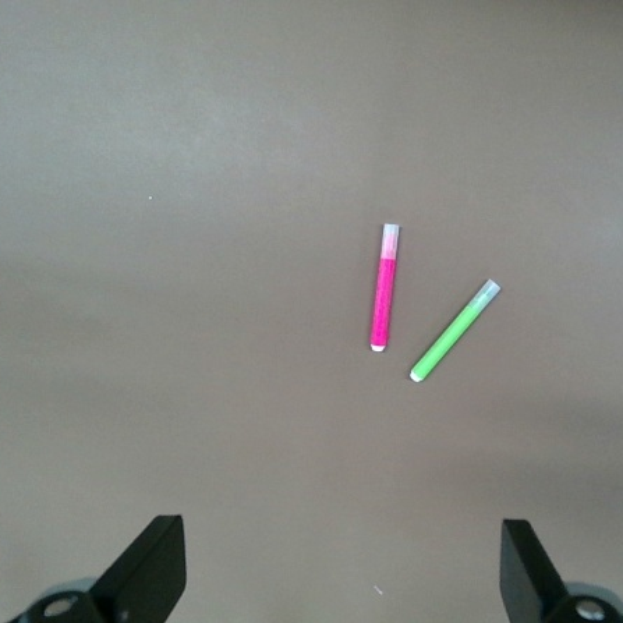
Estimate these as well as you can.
Which way would a fan aimed from the magenta-pink pen at (390, 230) at the green pen at (489, 289) push the air, right or left as seen by the camera?
Answer:
right
If the green pen at (489, 289) is the target, which direction of camera turn would worsen the aim, right or left?
Answer:
left
